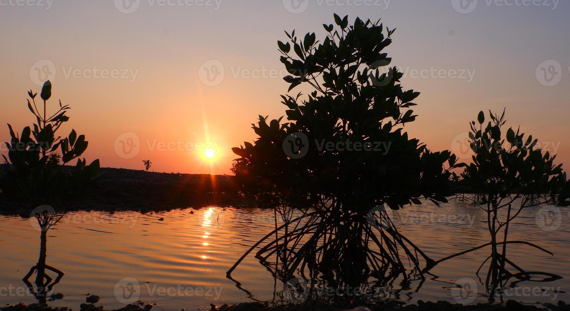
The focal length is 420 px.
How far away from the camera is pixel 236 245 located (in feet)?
47.9

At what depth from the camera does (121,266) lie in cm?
1061

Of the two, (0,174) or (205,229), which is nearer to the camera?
(0,174)

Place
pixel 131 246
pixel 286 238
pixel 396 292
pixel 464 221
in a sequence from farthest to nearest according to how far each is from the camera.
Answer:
pixel 464 221, pixel 131 246, pixel 286 238, pixel 396 292

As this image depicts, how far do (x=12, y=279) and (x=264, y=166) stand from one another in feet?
19.1

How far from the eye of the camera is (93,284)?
8.91 m

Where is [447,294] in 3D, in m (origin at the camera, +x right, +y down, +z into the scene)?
(3.55, 3.05, 9.25)

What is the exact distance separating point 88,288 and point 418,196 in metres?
7.23

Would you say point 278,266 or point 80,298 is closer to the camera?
point 80,298

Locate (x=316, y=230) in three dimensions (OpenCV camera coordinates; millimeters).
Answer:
(753, 1780, 10016)

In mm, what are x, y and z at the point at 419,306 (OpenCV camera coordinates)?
(2492, 2801, 7840)

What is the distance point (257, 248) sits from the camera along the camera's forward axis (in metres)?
14.5

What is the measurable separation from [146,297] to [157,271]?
2227 millimetres

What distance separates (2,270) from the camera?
9555 mm

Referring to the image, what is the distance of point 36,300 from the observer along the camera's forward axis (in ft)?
24.8

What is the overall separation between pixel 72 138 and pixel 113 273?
3.43 metres

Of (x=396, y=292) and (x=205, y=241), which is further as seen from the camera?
(x=205, y=241)

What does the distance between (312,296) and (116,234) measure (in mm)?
9306

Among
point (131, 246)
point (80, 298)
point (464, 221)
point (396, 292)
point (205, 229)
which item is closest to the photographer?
point (80, 298)

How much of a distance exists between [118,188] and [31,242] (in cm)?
1657

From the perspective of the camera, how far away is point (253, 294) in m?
8.88

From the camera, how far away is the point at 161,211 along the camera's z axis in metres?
24.4

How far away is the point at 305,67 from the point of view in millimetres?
9453
